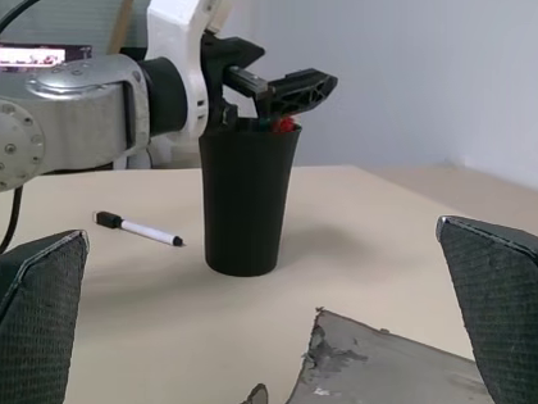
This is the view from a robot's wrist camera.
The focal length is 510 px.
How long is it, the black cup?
121 mm
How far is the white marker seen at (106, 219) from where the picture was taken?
488 mm
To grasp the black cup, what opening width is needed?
62 mm
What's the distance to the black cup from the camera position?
355 mm
